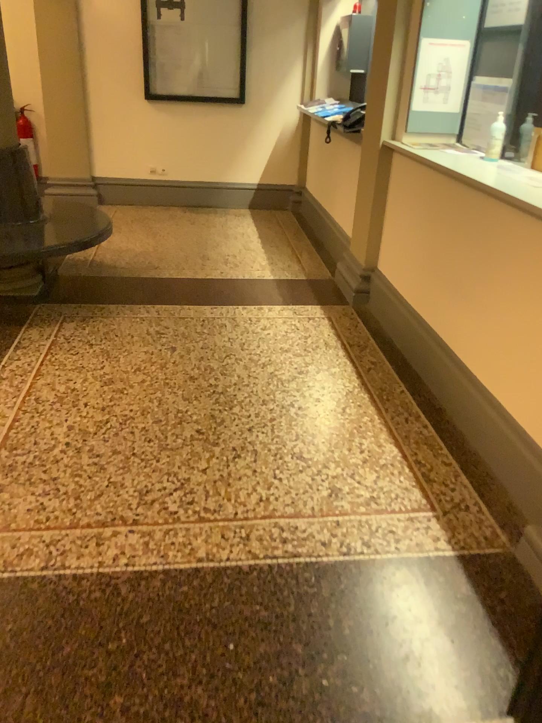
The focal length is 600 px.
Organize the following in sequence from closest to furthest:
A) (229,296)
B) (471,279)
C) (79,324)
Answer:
(471,279) < (79,324) < (229,296)

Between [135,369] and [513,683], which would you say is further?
[135,369]

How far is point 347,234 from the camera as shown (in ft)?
15.5

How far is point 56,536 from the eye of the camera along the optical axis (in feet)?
6.16

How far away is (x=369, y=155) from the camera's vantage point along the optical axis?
362 cm

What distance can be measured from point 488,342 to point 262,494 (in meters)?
1.11

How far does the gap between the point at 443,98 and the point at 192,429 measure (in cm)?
226

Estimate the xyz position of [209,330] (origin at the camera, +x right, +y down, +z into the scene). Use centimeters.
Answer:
(-35, -13, 340)

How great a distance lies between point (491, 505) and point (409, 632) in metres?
0.70

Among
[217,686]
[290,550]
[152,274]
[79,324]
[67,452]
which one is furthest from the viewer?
[152,274]

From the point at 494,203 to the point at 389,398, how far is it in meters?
0.96

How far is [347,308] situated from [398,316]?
1.77ft

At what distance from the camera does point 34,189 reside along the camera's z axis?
3.46 m

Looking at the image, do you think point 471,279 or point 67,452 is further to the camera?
point 471,279

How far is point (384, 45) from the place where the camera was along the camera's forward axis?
11.2ft

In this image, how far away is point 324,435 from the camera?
2.49 metres

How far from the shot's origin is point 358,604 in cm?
170

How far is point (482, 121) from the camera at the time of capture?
3.17m

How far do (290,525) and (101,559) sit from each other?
0.61m

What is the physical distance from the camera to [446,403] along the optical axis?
104 inches

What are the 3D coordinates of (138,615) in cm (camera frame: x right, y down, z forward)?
(-36, 71, 163)

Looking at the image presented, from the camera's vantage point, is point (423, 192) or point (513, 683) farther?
point (423, 192)

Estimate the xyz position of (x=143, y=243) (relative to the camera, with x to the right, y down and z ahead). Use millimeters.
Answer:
(-1019, -896, 4828)
